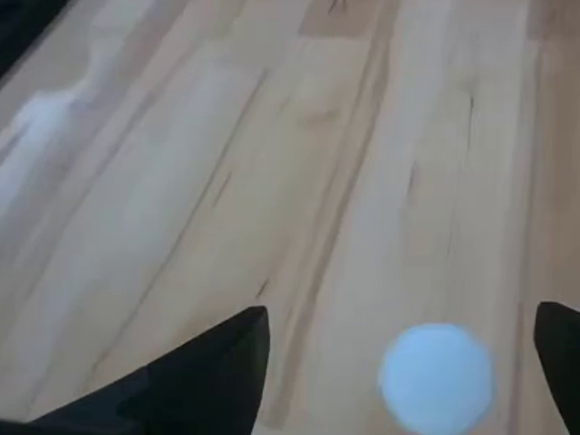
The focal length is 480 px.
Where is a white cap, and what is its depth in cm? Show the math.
Pixel: (434, 379)
Endpoints: (396, 339), (478, 420)
Span in pixels = sqrt((478 - 396)**2 + (420 - 339)**2) = 115 px
Real span ~ 2.5 cm
Depth = focal length * real span / span in pixels = 480 * 2.5 / 115 = 10.4 cm
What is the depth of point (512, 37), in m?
0.259
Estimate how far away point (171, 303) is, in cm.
20.0
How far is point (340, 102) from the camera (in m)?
0.250
